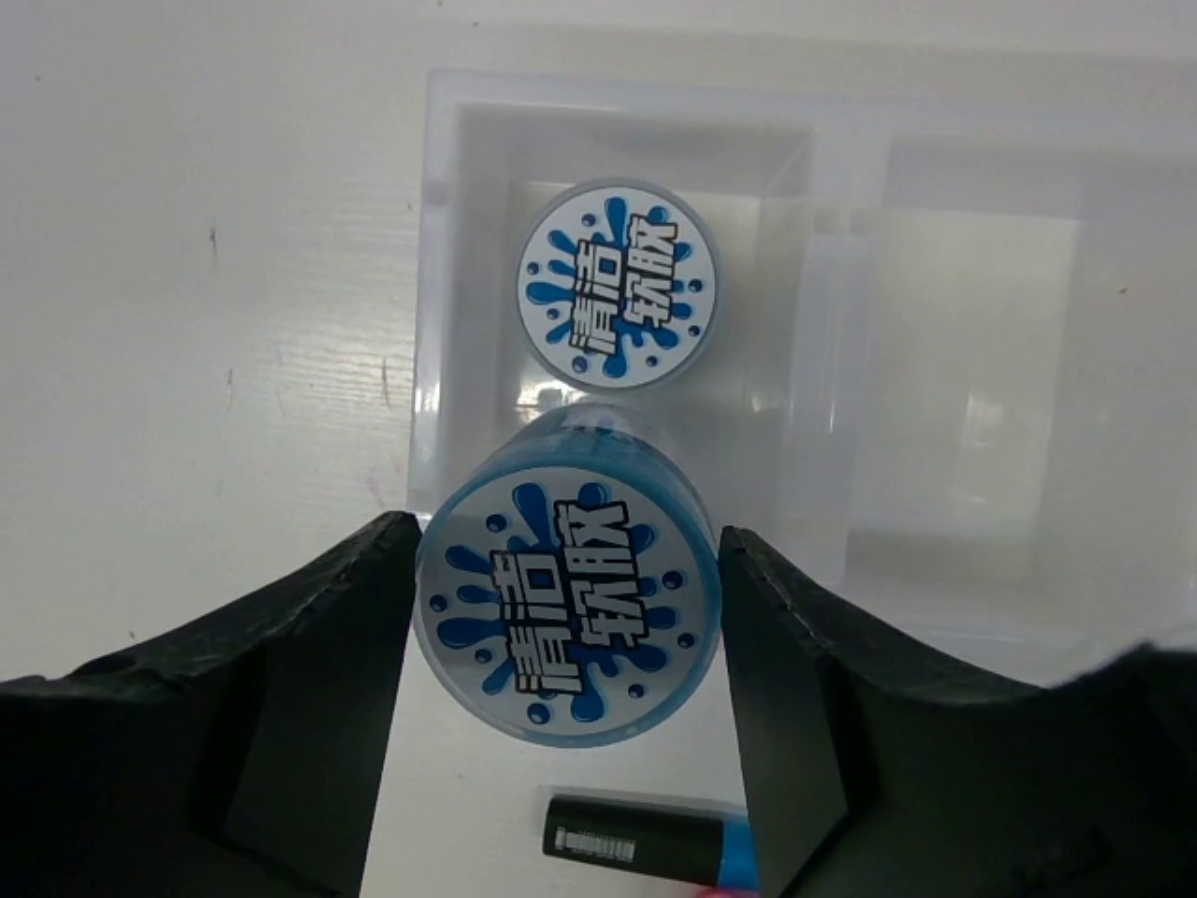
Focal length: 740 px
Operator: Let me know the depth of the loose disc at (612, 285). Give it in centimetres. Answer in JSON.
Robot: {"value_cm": 22}
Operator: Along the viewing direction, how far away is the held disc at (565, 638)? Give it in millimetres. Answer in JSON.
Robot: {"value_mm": 145}
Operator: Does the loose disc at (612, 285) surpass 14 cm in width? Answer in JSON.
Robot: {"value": false}
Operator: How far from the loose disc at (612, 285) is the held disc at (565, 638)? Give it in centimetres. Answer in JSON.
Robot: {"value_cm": 11}
